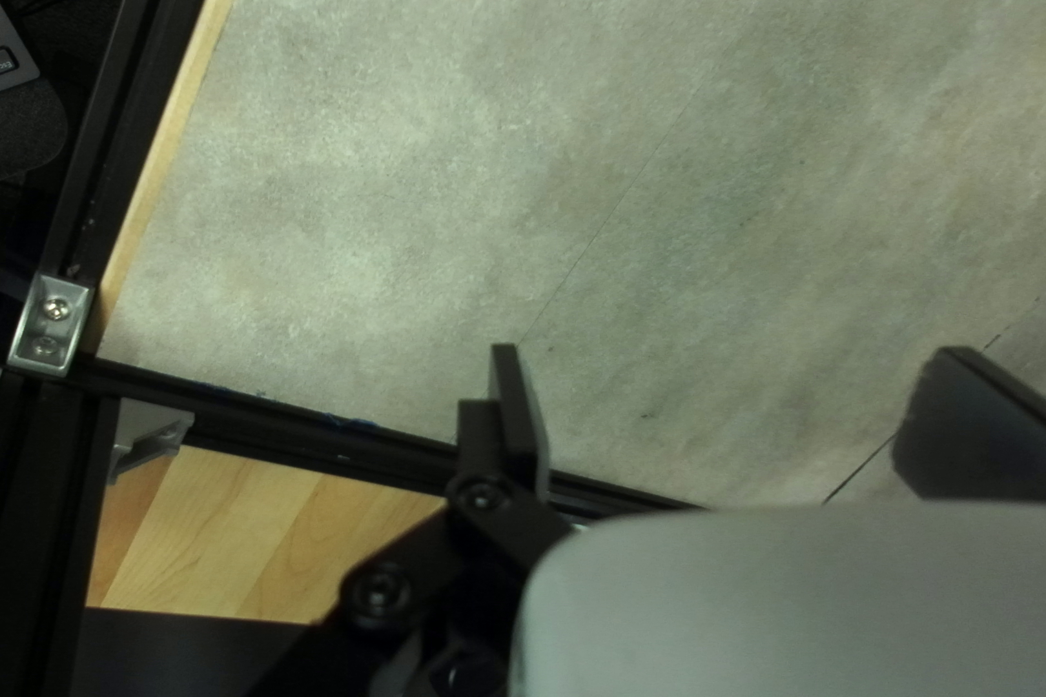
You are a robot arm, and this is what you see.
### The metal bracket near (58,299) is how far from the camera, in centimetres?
Looks like 24.8 cm.

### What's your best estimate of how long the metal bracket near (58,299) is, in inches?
Approximately 1.3 in.

